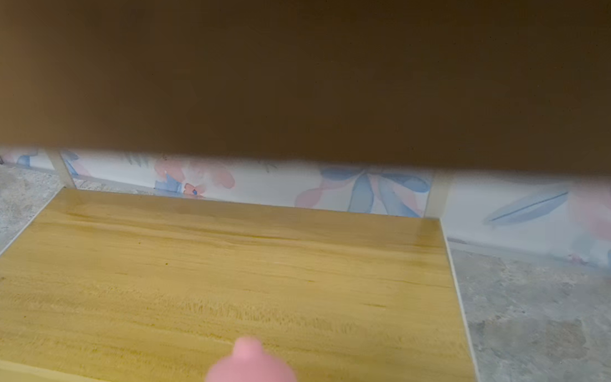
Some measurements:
Tell me the distance from the camera to the point at (455, 245). (Unit: cm)
=> approximately 49.1cm
If I'm looking through this camera, how far away is the point at (416, 220)? (Unit: cm)
=> approximately 26.3cm
At what distance from the camera does the point at (171, 241) appear? (Unit: cm)
=> approximately 24.0cm
Say the depth of the point at (184, 173). (Unit: cm)
=> approximately 55.3cm
